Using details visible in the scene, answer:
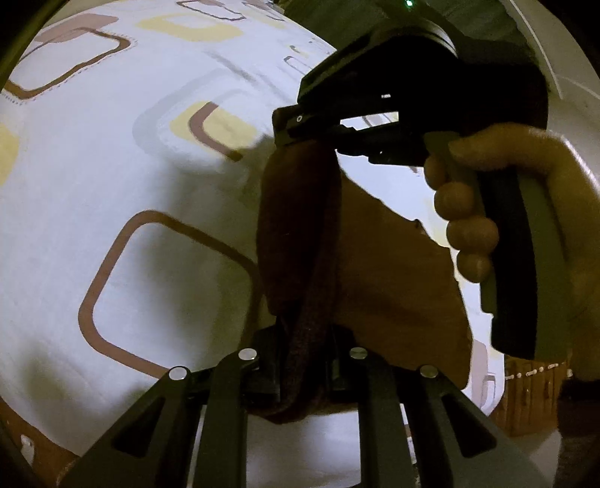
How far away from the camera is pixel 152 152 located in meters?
0.14

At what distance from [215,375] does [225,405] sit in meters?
0.01

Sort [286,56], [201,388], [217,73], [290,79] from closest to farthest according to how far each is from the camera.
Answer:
[201,388] < [217,73] < [290,79] < [286,56]

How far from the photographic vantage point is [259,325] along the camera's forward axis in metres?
0.15

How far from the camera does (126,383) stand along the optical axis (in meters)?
0.08

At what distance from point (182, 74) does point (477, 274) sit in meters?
0.35

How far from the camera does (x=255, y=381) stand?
66 millimetres

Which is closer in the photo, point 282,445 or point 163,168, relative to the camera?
point 282,445

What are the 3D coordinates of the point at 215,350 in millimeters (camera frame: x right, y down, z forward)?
(-52, 59, 124)

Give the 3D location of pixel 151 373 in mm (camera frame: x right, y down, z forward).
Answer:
(-84, 68, 96)

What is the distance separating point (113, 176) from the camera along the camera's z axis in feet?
0.39

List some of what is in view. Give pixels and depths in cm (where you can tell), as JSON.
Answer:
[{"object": "small brown garment", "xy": [394, 270]}, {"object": "bedsheet", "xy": [131, 188], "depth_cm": 12.7}]

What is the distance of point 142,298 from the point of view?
11.0 centimetres

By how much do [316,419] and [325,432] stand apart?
0.01 m

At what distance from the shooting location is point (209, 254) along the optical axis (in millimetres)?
147

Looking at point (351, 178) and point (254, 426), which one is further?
point (351, 178)

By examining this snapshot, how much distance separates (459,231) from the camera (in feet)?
0.31

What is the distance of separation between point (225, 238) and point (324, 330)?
99mm
